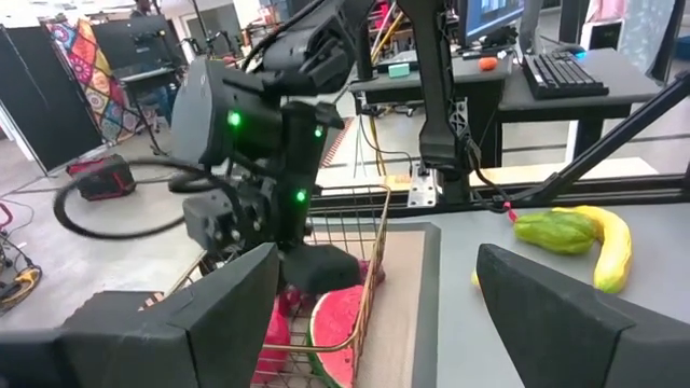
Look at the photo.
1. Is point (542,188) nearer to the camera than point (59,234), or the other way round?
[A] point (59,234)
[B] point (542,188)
B
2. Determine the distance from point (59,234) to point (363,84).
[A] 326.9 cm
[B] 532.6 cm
A
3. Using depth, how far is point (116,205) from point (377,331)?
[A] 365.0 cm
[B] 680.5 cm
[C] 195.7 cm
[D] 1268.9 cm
A
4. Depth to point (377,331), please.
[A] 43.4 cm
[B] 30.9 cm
A
